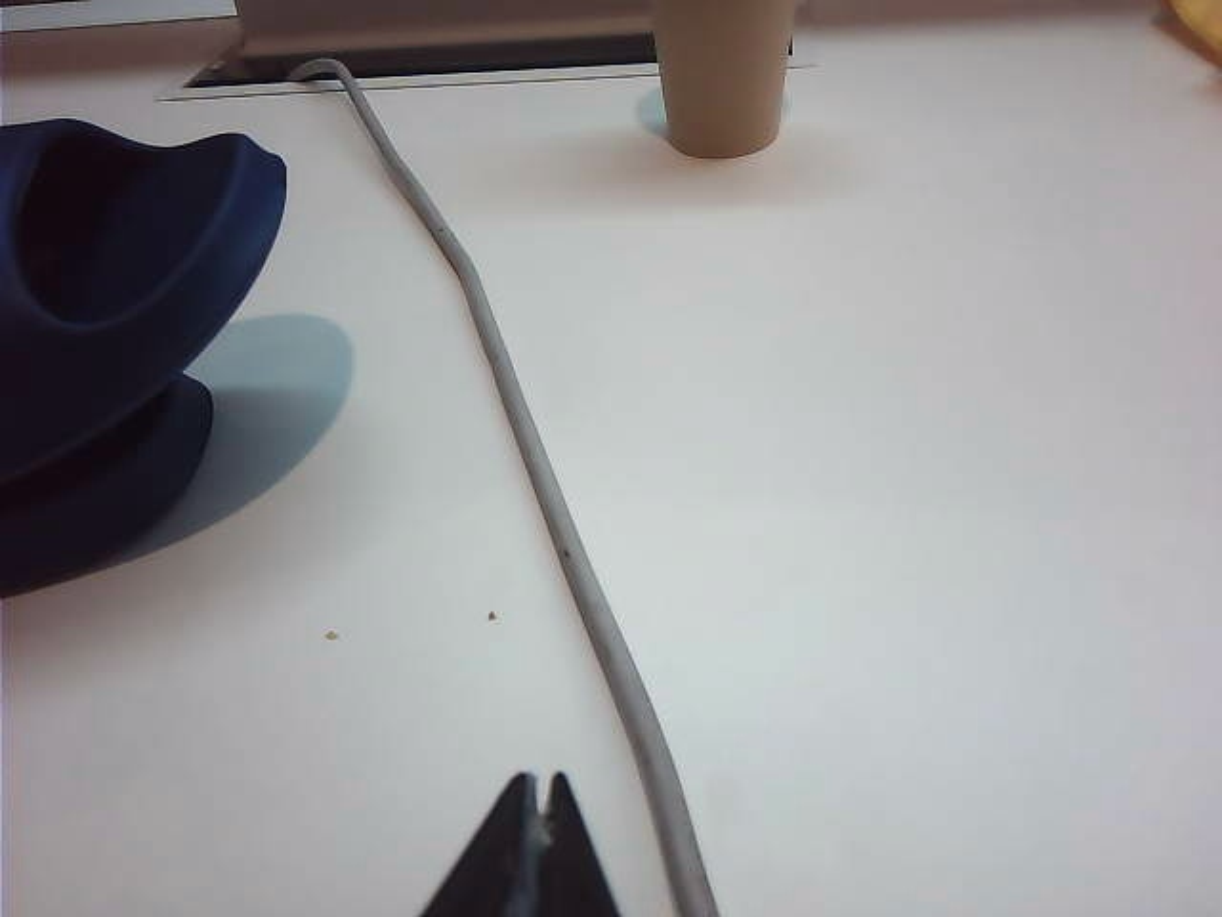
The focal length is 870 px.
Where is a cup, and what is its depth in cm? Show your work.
Location: (722, 48)
Endpoints: (661, 79), (783, 79)
Span in pixels = 783 - 661 = 122 px
Physical span ≈ 5.5 cm
Depth = focal length × physical span / span in pixels = 870 × 5.5 / 122 = 39.2 cm
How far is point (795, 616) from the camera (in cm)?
21.9
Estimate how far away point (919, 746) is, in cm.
19.1
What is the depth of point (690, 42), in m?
0.37
